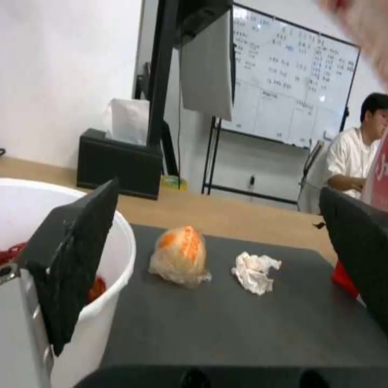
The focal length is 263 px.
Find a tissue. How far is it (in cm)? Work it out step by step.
Position in the image: (254, 271)
Edge pixels: (247, 290), (260, 255)
Size in pixels = sqrt((260 - 247)^2 + (290 - 255)^2) = 37 px
True size: about 6.1 cm
Distance from the camera = focal length * true size / size in pixels = 263 * 6.1 / 37 = 43.4 cm
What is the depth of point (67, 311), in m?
0.08
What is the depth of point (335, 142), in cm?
217.7
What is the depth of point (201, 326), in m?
0.34
